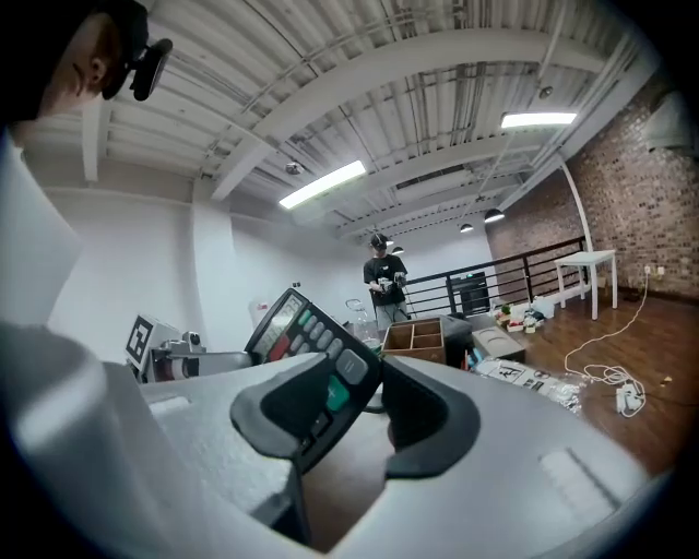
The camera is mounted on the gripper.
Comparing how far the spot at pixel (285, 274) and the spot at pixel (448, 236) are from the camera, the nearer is the spot at pixel (285, 274).
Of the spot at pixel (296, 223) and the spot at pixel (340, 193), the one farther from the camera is the spot at pixel (296, 223).
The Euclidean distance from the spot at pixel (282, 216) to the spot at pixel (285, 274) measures 1.2m.
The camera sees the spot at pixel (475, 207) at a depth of 4.5m.
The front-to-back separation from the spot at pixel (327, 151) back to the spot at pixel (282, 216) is 1.1m.
